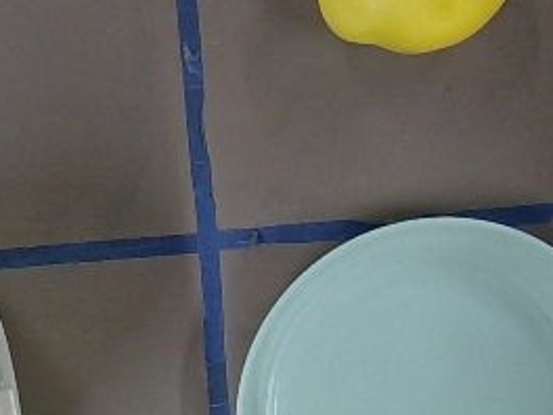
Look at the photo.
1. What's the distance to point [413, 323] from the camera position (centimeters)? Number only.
49.5
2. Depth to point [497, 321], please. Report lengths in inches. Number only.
19.6
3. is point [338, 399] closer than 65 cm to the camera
Yes
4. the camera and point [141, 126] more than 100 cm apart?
No
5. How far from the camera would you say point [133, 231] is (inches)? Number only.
19.2
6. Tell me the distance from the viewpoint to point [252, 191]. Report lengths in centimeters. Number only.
49.2
